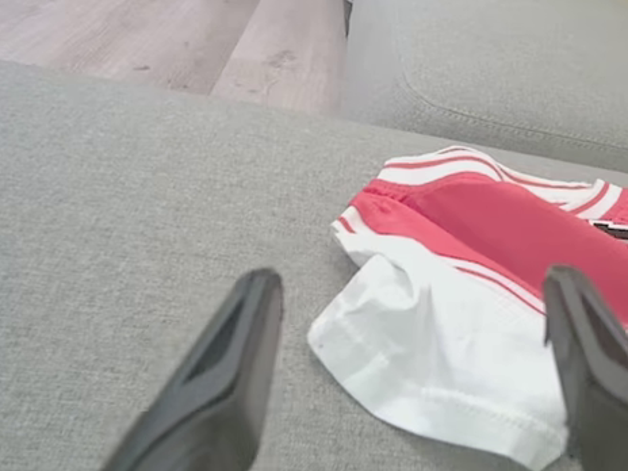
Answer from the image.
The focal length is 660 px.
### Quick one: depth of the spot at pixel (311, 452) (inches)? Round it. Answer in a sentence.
Seen from the camera, the spot at pixel (311, 452) lies at a depth of 8 in.

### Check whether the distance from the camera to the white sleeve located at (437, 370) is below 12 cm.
no

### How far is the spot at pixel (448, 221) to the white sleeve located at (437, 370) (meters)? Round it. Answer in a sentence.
The vector from the spot at pixel (448, 221) to the white sleeve located at (437, 370) has a length of 0.10 m.

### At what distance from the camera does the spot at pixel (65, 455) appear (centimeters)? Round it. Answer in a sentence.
From where the picture was taken, the spot at pixel (65, 455) is about 20 cm away.

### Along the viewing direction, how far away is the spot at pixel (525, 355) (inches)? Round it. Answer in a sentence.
Looking through the camera, the spot at pixel (525, 355) is about 9 in away.

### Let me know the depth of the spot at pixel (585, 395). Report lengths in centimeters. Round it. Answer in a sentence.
From the viewpoint of this photo, the spot at pixel (585, 395) is 8 cm away.

